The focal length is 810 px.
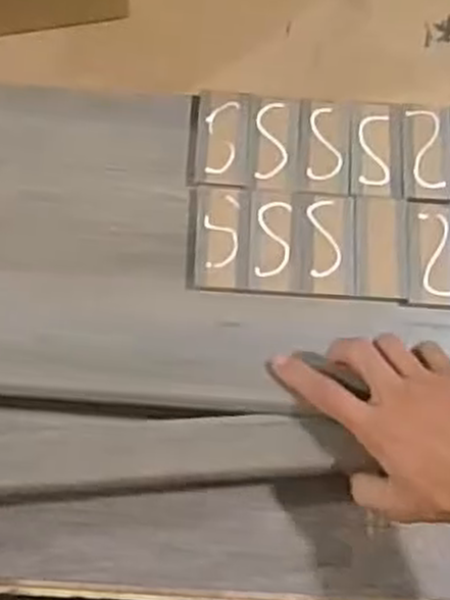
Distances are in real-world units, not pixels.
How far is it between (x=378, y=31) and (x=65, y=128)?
0.277 meters

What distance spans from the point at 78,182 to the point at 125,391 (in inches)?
6.53

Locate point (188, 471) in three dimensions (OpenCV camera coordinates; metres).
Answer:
(-0.024, 0.108, 0.522)

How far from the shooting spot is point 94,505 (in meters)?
0.577

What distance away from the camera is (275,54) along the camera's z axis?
0.669 metres

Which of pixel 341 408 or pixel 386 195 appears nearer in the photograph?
pixel 341 408

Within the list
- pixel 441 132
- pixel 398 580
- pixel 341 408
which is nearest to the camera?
pixel 341 408

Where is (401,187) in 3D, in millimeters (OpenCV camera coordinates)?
(137, -89, 636)

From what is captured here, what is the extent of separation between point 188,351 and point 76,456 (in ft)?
0.413

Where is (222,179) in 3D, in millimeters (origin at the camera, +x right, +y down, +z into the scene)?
(-2, -95, 627)

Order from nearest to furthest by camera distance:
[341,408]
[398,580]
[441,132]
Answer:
[341,408] → [398,580] → [441,132]

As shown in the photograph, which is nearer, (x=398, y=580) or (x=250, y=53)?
(x=398, y=580)

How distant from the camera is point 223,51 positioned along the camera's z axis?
0.666 m

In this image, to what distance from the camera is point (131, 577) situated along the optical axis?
567 mm

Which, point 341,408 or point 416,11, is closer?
point 341,408

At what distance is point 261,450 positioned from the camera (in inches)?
20.99

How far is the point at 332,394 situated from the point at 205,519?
0.128 metres

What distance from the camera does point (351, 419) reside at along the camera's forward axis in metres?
0.517

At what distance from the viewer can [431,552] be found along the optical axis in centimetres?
58.9

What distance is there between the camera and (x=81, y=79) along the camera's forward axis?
65.0cm

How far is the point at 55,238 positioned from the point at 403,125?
290 mm

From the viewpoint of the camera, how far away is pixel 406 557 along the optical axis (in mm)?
587
